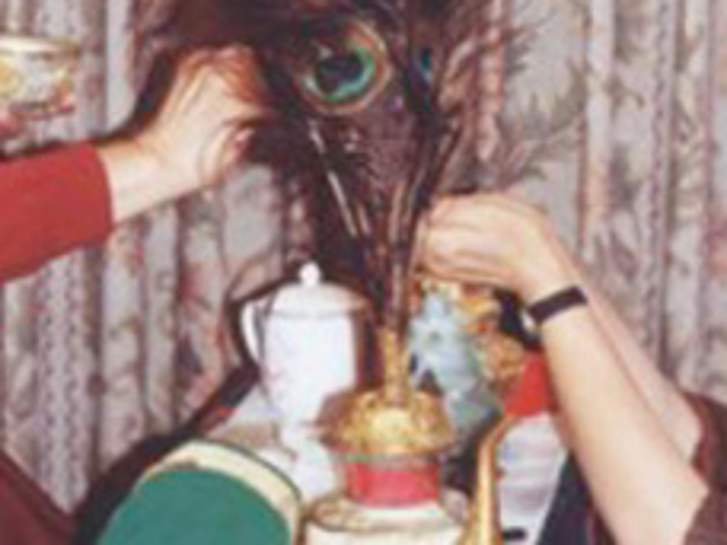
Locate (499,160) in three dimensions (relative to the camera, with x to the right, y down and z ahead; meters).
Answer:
(0.18, -0.15, 2.59)

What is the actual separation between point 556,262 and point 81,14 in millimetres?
1338

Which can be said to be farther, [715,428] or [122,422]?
[122,422]

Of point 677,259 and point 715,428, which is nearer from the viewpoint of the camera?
point 715,428

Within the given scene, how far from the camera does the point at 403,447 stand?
4.31 feet

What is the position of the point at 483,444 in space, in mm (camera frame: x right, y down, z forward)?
(84, 120, 1346)

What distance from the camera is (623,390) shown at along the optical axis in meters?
1.49

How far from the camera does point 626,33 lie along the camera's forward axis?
256 cm

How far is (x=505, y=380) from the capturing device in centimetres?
184

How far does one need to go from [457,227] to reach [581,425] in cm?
19

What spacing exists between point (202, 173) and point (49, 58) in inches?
7.1

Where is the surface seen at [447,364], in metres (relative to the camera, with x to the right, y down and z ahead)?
(0.08, 0.08, 1.75)

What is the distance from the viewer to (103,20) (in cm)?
270

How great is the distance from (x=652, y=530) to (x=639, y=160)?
3.88 ft

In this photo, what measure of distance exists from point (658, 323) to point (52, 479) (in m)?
0.90

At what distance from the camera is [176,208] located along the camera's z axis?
2.72m

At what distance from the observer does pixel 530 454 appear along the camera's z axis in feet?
6.12

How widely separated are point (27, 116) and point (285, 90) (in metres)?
0.48

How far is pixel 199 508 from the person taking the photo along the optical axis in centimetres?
131

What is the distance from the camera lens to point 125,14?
8.81ft
